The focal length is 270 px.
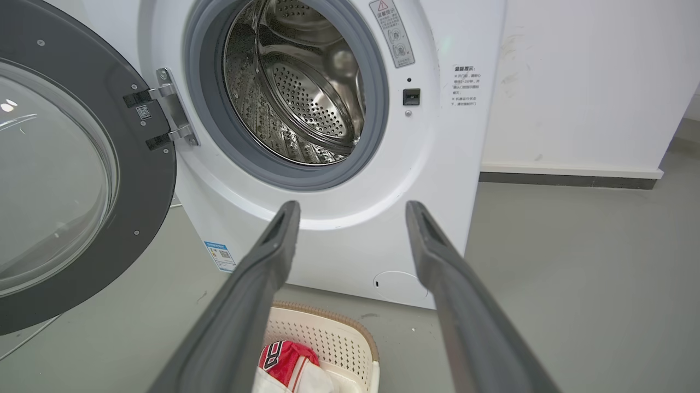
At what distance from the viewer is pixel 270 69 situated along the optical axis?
78.0cm

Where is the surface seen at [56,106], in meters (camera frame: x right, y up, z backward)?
(-0.387, 0.118, -0.345)

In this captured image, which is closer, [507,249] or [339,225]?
[339,225]

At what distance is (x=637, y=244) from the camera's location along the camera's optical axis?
27.19 inches

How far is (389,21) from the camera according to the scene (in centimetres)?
32.3

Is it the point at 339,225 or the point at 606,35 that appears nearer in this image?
the point at 339,225

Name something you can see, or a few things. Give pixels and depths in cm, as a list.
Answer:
- wall (574, 82): 76.4 cm

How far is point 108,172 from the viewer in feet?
1.350

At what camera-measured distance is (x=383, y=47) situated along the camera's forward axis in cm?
34.2

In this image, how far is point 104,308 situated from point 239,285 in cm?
97.3

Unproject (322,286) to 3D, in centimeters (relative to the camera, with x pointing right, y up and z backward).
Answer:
(-5.9, -22.2, -65.4)

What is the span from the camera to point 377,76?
1.190 feet

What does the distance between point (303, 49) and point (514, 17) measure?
580mm

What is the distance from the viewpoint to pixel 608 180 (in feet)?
2.919

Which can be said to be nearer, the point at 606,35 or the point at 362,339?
the point at 362,339

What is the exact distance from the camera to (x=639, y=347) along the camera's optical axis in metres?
0.491

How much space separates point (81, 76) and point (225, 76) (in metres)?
0.208

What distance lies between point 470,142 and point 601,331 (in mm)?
531
